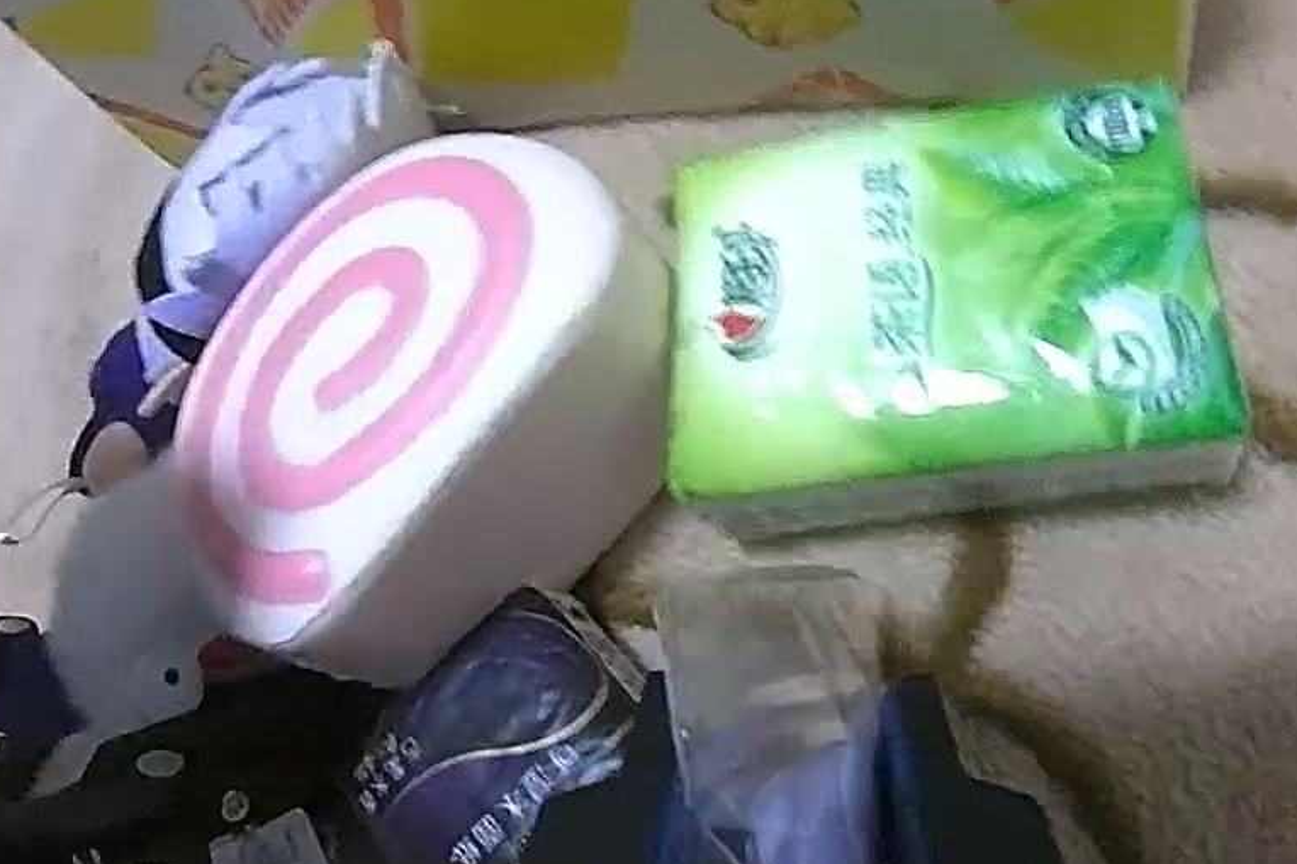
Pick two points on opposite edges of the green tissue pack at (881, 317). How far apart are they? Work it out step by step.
True size ~ 6.8 cm
Edge pixels: (674, 342), (1213, 279)
Apparent size = sqrt((1213 - 674)**2 + (342 - 279)**2) = 543 px
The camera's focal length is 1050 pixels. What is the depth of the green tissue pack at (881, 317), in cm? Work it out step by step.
Depth = focal length * true size / apparent size = 1050 * 6.8 / 543 = 13.1 cm
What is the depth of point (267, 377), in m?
0.129
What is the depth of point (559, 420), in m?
0.129
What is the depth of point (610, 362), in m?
0.130
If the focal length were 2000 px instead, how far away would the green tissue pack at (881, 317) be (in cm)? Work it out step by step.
Depth = focal length * true size / apparent size = 2000 * 6.8 / 543 = 25.0 cm
